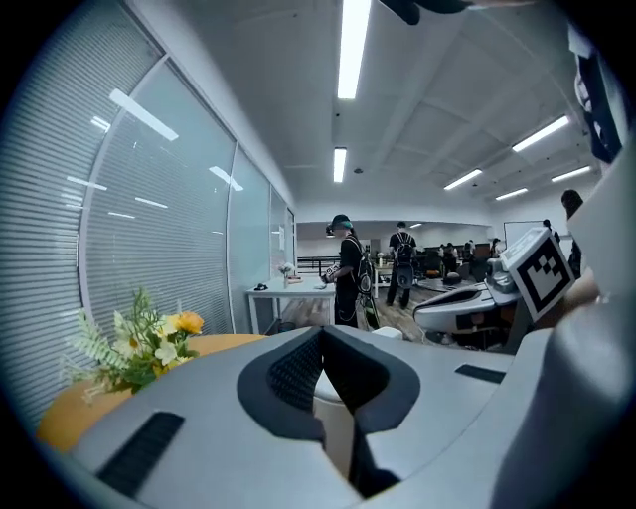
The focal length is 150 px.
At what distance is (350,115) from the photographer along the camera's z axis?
209.6 cm

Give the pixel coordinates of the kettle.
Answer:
(334, 413)

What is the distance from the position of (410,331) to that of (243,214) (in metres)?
2.54

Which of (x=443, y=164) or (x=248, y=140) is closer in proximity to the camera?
(x=248, y=140)

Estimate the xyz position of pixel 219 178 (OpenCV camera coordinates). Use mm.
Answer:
(-848, -637, 1056)

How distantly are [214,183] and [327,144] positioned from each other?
8.726 feet

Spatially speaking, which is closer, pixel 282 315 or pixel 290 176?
pixel 282 315

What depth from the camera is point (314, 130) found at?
2.35 meters

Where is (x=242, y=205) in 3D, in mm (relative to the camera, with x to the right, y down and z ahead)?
(-824, -521, 1481)

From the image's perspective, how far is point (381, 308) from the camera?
2621 millimetres

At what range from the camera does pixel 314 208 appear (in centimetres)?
430.7

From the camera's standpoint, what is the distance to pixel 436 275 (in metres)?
3.69

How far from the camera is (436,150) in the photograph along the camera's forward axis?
105.16 inches

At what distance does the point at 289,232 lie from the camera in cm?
353.8

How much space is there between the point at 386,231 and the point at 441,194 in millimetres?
2403

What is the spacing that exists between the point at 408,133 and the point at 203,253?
3.98 m

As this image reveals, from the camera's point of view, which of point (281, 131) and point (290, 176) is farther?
point (290, 176)

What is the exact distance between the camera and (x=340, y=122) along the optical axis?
226.9 cm
